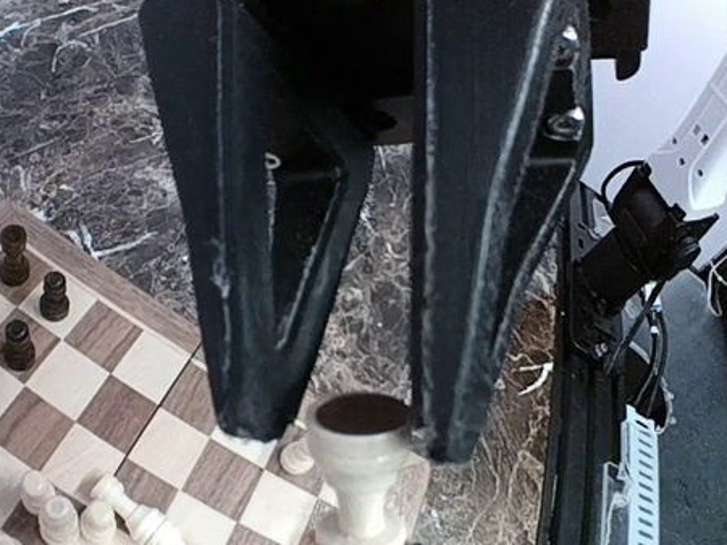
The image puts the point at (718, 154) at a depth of 34.6 cm.
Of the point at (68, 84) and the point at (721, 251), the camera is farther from the point at (721, 251).
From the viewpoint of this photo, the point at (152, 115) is 40.5 cm away.
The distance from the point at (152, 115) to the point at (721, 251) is 73.6 cm.
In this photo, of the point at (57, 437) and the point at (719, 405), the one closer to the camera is the point at (57, 437).
